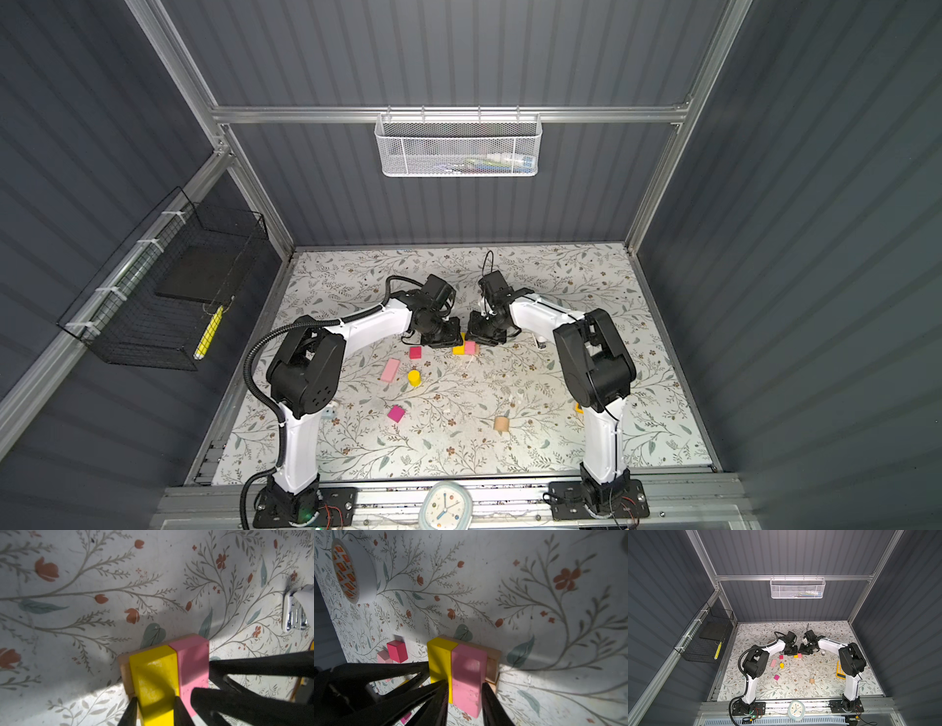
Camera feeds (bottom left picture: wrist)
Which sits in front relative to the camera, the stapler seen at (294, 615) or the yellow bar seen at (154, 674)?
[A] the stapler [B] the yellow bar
B
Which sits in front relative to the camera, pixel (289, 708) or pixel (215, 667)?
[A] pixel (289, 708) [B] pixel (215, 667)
A
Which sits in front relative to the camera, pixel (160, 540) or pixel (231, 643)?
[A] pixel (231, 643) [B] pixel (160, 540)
B
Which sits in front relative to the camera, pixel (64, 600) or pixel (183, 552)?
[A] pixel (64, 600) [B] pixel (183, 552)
A
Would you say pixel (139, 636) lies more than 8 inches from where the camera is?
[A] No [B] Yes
A
